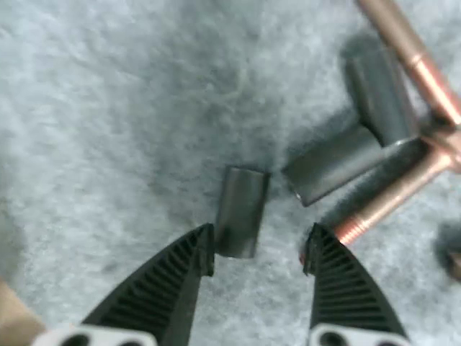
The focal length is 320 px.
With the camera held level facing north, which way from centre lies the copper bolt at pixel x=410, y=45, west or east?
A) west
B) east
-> B
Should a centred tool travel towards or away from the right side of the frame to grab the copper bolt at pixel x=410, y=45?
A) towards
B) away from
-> A
